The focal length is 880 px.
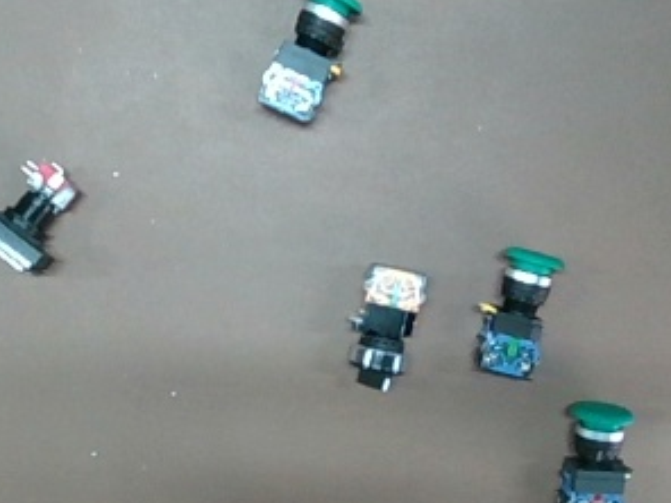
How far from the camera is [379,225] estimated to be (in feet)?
1.84

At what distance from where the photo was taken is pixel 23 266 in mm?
528

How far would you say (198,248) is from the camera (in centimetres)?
55.7

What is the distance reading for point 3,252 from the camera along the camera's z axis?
0.53 meters

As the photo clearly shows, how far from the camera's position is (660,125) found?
22.13 inches

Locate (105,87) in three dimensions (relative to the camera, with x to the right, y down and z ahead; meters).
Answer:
(-0.144, -0.101, 0.552)

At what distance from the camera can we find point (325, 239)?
559 mm

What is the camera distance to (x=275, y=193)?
557 millimetres

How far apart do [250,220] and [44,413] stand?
0.18 metres

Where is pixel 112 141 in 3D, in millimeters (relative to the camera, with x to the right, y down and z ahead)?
(-140, -68, 553)

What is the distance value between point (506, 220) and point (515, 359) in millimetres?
88

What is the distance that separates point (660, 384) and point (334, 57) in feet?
0.96

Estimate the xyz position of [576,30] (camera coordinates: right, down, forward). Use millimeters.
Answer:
(147, -134, 559)

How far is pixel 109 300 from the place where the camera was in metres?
0.56

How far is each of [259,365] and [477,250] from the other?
15.7 cm

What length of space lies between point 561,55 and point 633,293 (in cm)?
15.5

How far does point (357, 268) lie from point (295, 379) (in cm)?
8.1

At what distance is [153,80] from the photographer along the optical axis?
55.2cm
